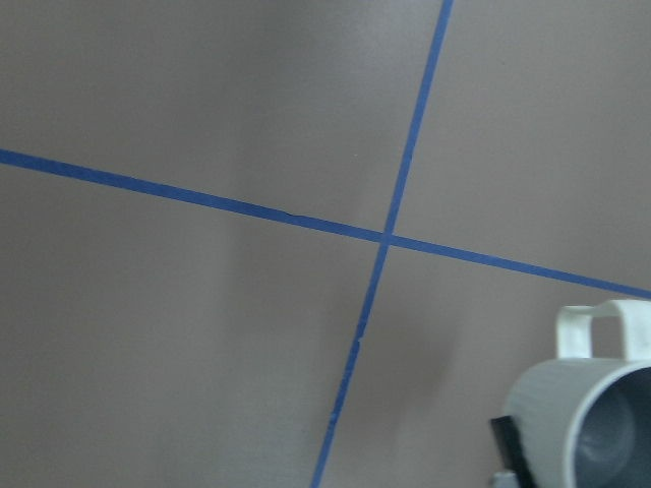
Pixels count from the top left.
* **point (471,438) vs point (41,148) depth delta:** 19 cm
* **point (604,248) farther than point (13,166) by:** 20 cm
* **measured depth of point (181,412):** 42 cm
